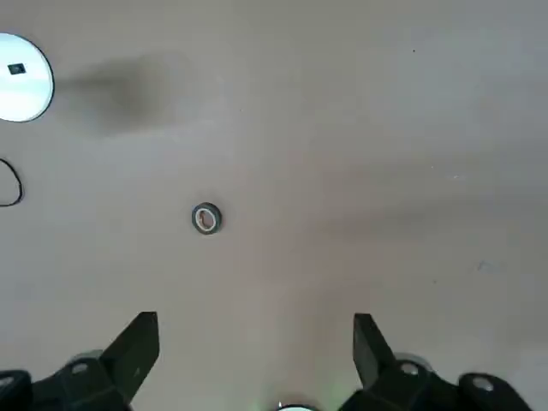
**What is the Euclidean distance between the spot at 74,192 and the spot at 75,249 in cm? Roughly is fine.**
About 11 cm

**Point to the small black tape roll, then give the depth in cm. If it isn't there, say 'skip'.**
205,217, 59 cm

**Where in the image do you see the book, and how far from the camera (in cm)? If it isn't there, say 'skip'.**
skip

